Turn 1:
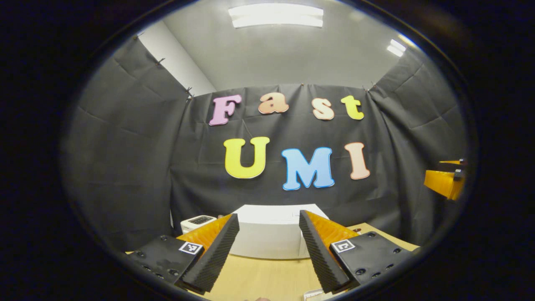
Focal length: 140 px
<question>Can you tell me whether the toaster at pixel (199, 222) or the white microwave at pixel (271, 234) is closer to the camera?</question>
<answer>The white microwave.</answer>
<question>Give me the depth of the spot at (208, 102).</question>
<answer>120.7 cm.</answer>
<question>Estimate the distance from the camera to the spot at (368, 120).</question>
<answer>95.5 cm.</answer>
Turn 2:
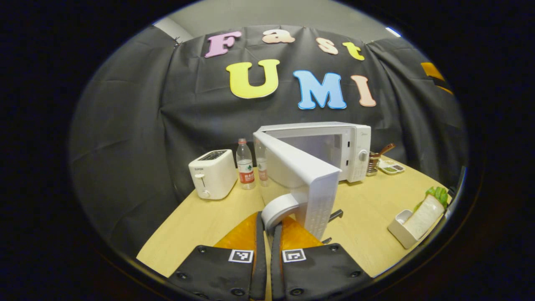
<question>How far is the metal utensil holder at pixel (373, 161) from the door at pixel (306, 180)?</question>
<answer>63.0 cm.</answer>
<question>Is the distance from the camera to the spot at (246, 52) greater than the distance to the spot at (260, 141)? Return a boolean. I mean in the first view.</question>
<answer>True</answer>
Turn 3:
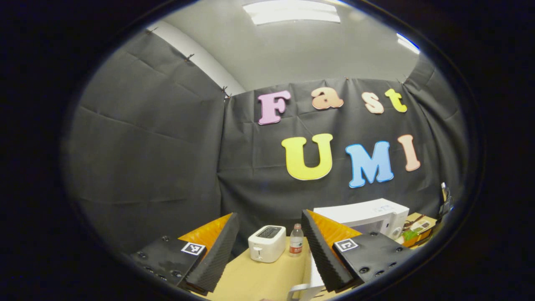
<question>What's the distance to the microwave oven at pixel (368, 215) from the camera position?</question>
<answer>37.5 cm.</answer>
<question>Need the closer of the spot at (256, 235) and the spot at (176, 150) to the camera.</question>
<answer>The spot at (256, 235).</answer>
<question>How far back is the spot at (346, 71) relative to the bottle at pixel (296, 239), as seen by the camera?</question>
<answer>128.7 cm.</answer>
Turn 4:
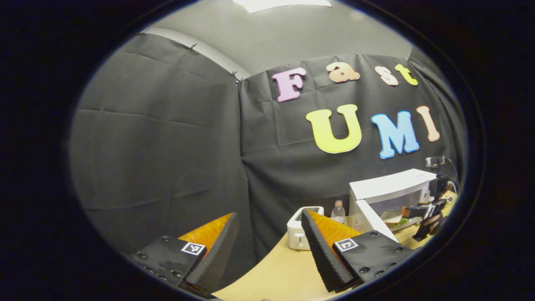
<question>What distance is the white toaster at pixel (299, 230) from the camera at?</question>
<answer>42.6 cm.</answer>
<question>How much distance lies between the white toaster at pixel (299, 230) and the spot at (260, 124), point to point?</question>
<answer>80.5 cm.</answer>
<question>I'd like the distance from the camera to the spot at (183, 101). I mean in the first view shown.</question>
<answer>114.6 cm.</answer>
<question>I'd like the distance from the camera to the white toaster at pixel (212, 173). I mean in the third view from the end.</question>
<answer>46.4 cm.</answer>
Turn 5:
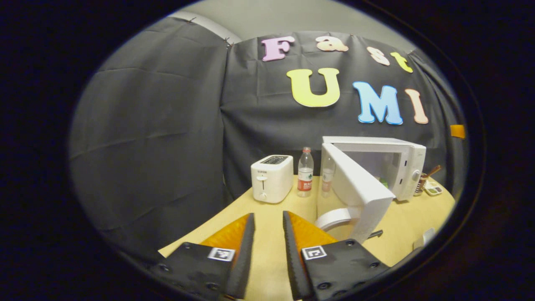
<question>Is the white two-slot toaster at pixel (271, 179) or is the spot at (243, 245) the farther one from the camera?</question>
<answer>The white two-slot toaster at pixel (271, 179).</answer>
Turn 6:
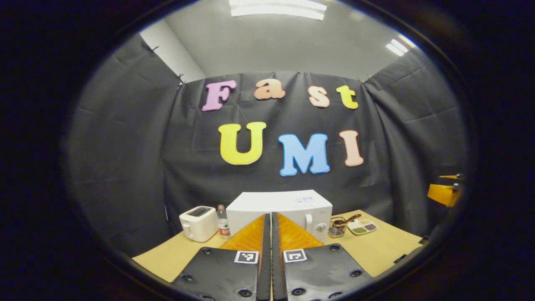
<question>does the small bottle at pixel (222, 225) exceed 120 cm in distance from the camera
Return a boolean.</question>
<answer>False</answer>
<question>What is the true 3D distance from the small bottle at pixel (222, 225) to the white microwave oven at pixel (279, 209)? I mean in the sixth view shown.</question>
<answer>34.9 cm.</answer>
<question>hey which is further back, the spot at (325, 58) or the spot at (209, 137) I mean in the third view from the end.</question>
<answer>The spot at (325, 58).</answer>
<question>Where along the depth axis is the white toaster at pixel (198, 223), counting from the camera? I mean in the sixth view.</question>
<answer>50.6 cm.</answer>
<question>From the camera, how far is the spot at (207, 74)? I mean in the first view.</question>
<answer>224.7 cm.</answer>
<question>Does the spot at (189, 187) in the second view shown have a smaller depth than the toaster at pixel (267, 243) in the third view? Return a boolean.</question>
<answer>False</answer>
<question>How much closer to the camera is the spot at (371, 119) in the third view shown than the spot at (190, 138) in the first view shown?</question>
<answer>26.0 cm.</answer>
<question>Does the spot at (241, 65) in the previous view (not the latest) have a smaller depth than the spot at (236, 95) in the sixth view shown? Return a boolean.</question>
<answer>True</answer>
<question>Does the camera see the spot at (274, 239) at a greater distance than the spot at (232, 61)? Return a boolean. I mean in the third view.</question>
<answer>False</answer>
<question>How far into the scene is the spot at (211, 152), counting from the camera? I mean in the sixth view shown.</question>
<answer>90.1 cm.</answer>
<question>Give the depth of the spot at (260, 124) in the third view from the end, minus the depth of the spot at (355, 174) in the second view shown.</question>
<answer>49.6 cm.</answer>
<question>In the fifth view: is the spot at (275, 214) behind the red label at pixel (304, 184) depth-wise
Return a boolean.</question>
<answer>False</answer>
